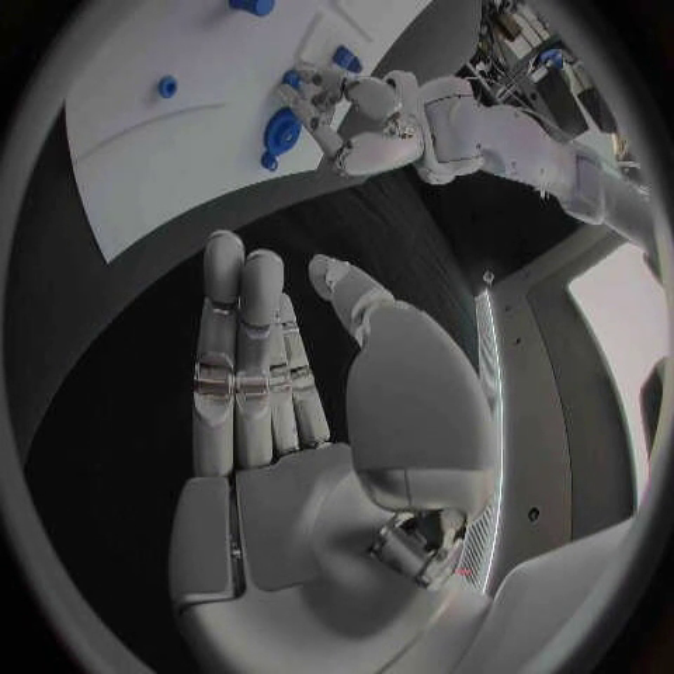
In this image, which is closer: point (318, 188) or point (193, 207)?

Point (193, 207) is closest.

Seen from the camera, which is farther off, point (318, 170) or point (243, 156)?

Point (318, 170), it's more distant.

Give the depth of point (240, 181) relative to the camera. No need to be exact.

Roughly 0.22 metres from the viewpoint.

Which has the larger depth value, point (327, 180) or point (308, 160)?

My answer is point (327, 180).

Length of the straight line joining point (327, 180) and point (308, 160)? No need to be exact.

Around 0.17 metres.

need distance point (318, 170) to point (193, 207)
No need to be exact.

Just about 0.30 metres.

What distance is there between point (240, 181) and point (243, 156)? No need to be exact.

Roughly 0.04 metres.

